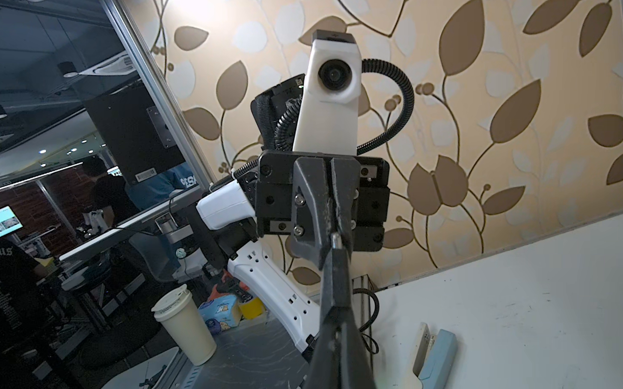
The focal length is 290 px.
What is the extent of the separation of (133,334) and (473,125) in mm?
1666

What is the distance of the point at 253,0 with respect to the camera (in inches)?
24.91

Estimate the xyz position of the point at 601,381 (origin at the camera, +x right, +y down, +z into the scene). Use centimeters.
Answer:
(40.8, 24.7, 38.0)

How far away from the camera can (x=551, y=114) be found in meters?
0.608

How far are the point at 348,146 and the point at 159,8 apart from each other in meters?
0.694

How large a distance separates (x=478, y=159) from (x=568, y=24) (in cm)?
32.0

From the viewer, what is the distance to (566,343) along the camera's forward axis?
441 mm

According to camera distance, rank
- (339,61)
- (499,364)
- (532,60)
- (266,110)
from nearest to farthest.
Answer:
(339,61), (266,110), (499,364), (532,60)

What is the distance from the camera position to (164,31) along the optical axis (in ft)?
2.268

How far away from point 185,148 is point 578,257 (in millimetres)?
929

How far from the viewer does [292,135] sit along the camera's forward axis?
0.838 ft

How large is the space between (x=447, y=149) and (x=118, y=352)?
5.376 ft

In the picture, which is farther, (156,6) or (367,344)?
(156,6)

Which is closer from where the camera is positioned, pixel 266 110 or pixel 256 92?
pixel 266 110

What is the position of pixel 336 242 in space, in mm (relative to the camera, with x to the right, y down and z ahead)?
(13, 21, 136)

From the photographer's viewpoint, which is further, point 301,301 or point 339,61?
point 301,301

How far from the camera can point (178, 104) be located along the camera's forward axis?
0.749 metres

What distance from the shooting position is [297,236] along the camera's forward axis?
0.208 m

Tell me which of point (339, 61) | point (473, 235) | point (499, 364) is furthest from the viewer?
point (473, 235)

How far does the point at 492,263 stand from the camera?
655mm

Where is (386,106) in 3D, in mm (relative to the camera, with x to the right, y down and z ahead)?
(182, -198, 664)

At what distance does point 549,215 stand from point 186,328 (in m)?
0.972

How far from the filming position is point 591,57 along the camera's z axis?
1.824ft
